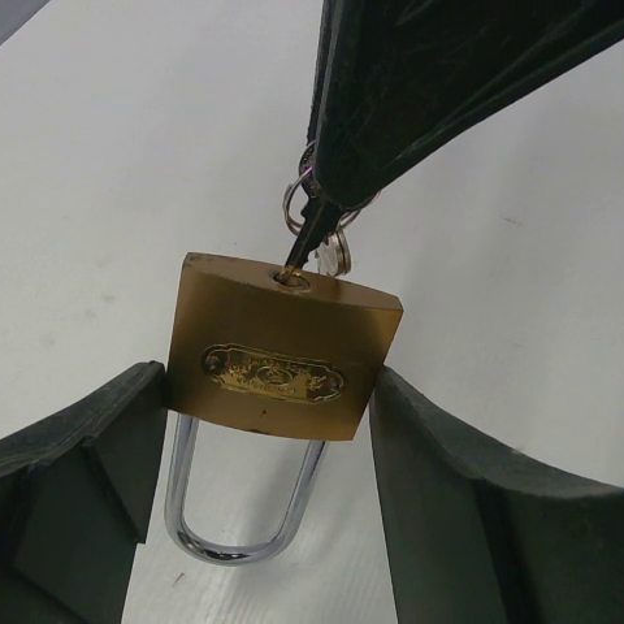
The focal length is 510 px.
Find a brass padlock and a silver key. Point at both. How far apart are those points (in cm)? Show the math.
Brass padlock: pixel (273, 358), depth ≈ 12.9 cm
Silver key: pixel (334, 252), depth ≈ 13.9 cm
Difference across the image ≈ 3.2 cm
Depth difference = 13.9 - 12.9 = 1.0 cm
Distance = √(difference across the image² + depth difference²) = √(3.2² + 1.0²) = 3.4 cm
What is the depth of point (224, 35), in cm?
46.2
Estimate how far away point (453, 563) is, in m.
0.075
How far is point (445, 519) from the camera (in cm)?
7.9
